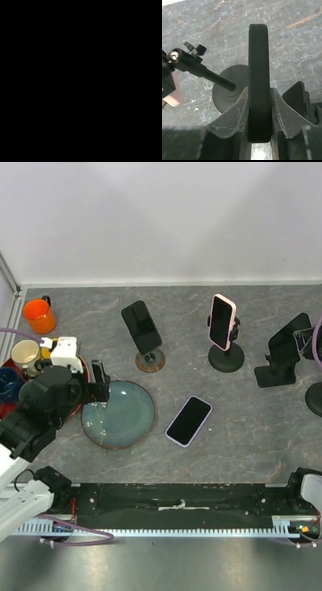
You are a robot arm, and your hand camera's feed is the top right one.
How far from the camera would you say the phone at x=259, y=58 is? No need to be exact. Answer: About 12 centimetres from the camera.
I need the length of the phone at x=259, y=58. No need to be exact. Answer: Looks like 7 centimetres.
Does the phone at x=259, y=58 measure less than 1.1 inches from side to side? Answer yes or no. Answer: Yes.
